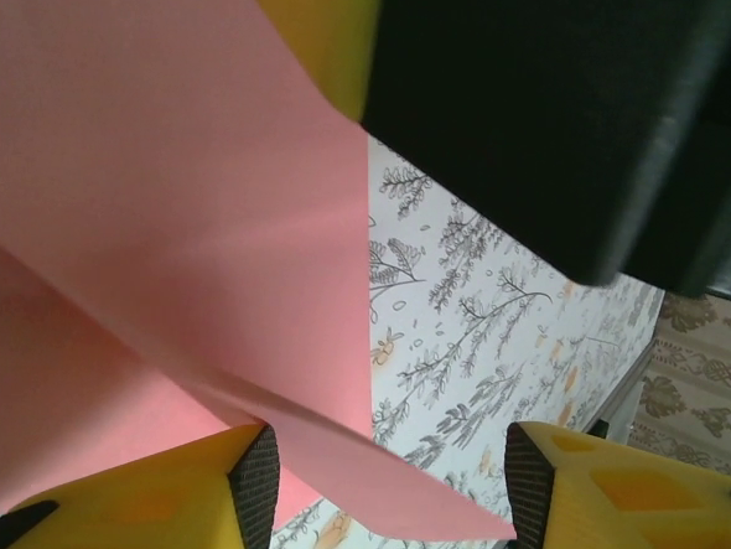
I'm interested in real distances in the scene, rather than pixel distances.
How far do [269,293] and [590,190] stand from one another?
8.6 centimetres

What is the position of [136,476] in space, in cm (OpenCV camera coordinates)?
(-3.3, 3.0, 7.2)

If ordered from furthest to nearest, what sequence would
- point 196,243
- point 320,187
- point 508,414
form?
point 508,414, point 320,187, point 196,243

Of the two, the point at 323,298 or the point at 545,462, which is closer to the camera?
the point at 545,462

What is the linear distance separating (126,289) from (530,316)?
8.51 inches

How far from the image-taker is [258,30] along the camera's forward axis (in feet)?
0.319

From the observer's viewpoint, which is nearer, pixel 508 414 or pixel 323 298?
pixel 323 298

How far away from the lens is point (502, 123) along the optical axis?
0.162 ft

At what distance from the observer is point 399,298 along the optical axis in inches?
6.41

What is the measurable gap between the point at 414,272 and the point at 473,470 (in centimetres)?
15.3

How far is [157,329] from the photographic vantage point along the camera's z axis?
0.101 m

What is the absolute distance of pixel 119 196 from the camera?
0.288ft

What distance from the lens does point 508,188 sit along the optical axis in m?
0.052

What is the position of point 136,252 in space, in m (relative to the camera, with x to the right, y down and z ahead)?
(-0.044, -0.004, 0.093)

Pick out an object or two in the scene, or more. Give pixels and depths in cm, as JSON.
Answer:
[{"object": "paper", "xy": [167, 217], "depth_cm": 9.6}]

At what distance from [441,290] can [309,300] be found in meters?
0.067

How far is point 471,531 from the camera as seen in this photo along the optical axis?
209mm

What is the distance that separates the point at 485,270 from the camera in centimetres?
20.4
